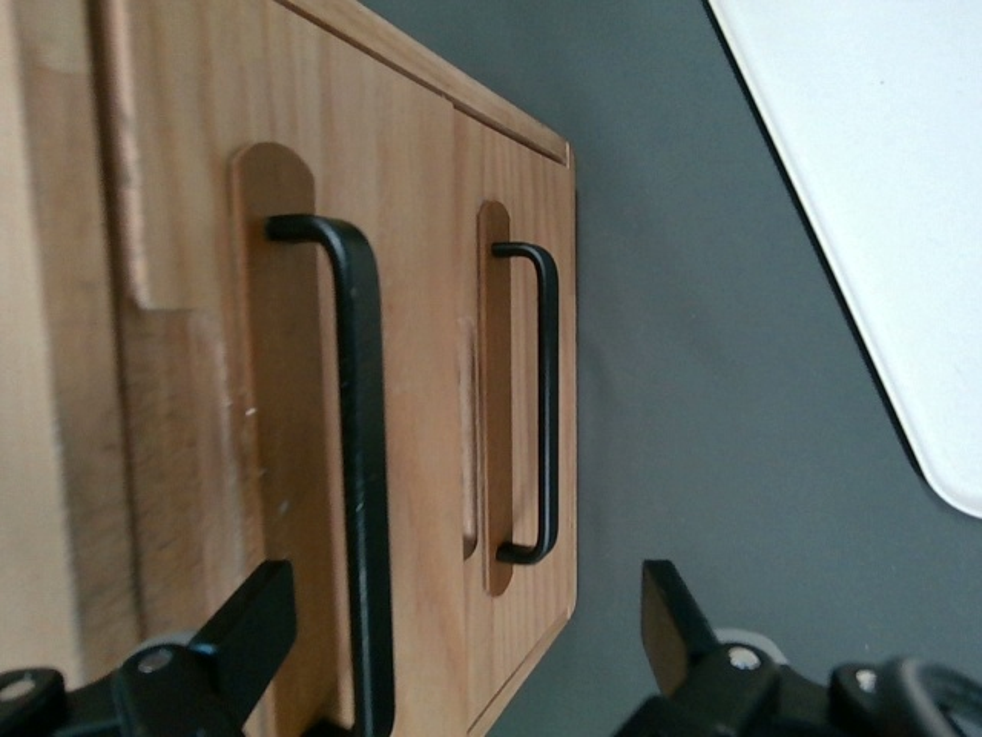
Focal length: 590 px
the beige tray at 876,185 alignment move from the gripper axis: right by 22 cm, up by 13 cm
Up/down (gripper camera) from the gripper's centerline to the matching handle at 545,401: up
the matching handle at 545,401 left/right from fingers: right by 3 cm
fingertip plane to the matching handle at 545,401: 16 cm
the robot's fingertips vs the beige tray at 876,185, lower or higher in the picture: lower
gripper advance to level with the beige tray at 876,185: 19 cm
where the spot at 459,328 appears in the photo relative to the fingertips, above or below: above
